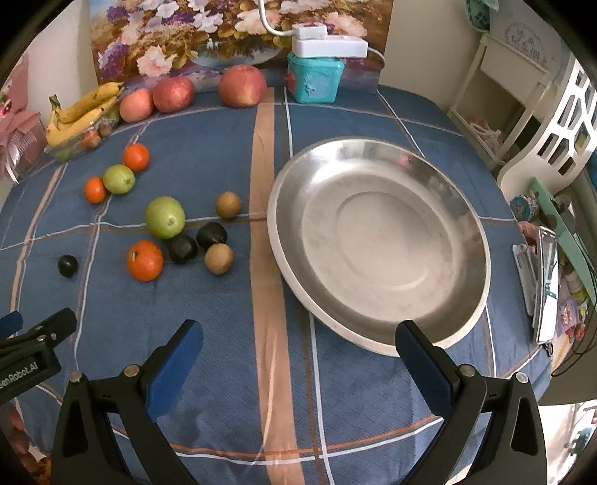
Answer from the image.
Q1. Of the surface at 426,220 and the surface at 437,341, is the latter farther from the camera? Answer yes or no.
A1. no

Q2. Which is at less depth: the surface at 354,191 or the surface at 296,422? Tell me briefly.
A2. The closer one is the surface at 296,422.

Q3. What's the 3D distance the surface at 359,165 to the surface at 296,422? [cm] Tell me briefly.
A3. I get 26.6 centimeters.

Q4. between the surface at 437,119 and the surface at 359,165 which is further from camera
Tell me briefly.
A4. Farther: the surface at 437,119

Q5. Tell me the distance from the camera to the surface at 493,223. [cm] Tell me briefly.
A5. 24.9 centimeters.

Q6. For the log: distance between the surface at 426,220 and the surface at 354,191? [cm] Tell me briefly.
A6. 9.2 centimeters or so.

